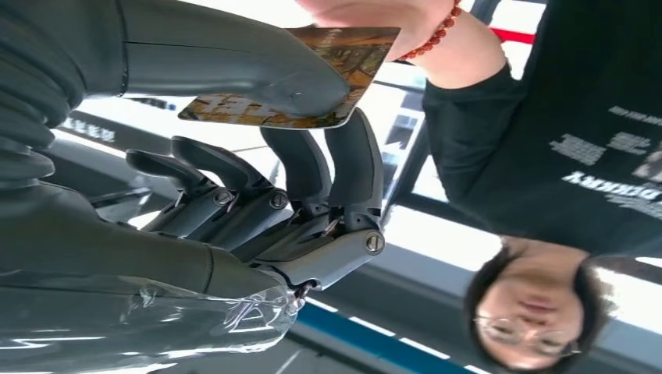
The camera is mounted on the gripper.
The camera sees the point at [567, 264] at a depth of 59.3 cm.
